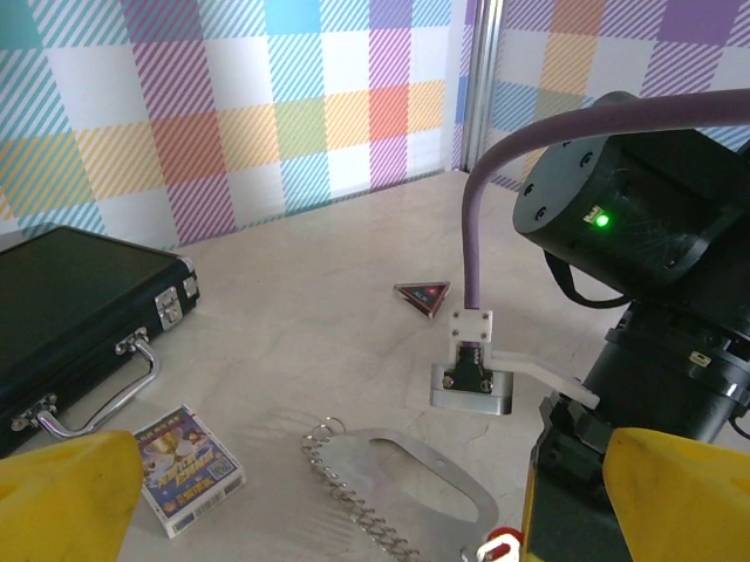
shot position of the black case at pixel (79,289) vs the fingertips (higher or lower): higher
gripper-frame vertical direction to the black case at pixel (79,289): down
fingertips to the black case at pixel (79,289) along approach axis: 0.321 m
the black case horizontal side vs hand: left
